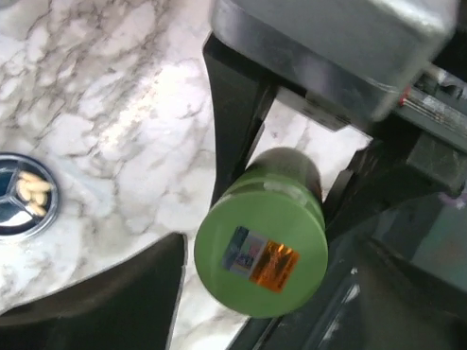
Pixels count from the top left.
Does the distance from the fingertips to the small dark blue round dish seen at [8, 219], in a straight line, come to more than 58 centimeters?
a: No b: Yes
a
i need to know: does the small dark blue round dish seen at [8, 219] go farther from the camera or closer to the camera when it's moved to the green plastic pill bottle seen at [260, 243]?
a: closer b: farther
a
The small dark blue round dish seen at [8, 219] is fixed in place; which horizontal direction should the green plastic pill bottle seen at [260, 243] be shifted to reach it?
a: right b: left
b
